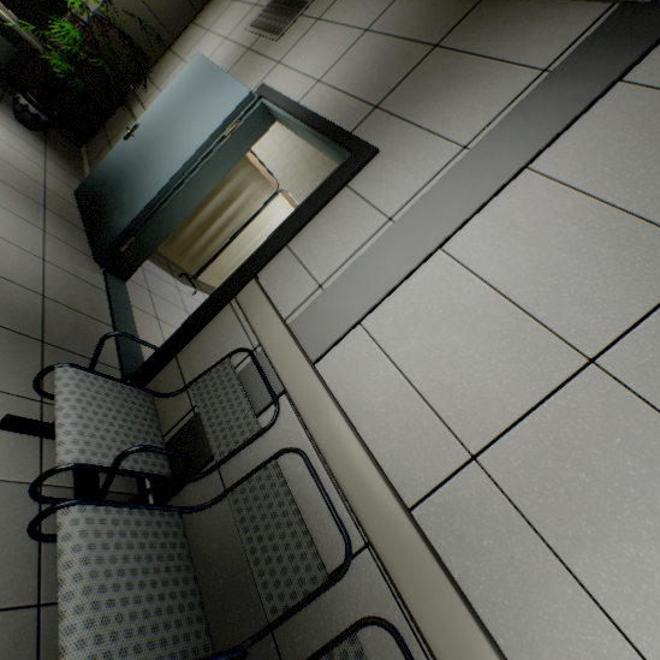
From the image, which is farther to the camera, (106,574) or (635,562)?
(106,574)

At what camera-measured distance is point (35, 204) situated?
3529 millimetres

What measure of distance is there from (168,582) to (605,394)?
4.96 ft

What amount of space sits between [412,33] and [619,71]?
1460 millimetres

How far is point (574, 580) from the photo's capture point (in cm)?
101

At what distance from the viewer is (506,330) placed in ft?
4.60

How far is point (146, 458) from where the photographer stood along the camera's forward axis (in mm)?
1579

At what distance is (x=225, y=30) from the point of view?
4710 millimetres

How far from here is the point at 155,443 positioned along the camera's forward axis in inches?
66.7

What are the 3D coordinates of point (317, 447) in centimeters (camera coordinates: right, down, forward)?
(-5, 48, 155)

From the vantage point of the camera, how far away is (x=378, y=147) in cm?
225

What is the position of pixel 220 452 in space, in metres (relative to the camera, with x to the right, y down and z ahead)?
(-0.49, 0.55, 1.72)

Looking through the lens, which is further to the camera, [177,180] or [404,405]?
[177,180]

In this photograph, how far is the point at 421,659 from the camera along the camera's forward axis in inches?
43.6

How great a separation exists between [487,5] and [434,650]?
3106mm

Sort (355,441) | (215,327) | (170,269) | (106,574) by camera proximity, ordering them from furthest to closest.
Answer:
(170,269) > (215,327) > (355,441) > (106,574)

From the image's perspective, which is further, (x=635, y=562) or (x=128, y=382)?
(x=128, y=382)

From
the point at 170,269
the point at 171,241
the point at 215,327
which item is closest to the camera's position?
the point at 215,327

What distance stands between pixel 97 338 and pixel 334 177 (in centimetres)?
199

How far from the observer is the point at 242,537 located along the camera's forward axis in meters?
1.47

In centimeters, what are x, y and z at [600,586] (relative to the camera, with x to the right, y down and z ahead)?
(71, 68, 98)

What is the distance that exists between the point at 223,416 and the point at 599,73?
7.30ft

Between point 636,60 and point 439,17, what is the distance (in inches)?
54.2
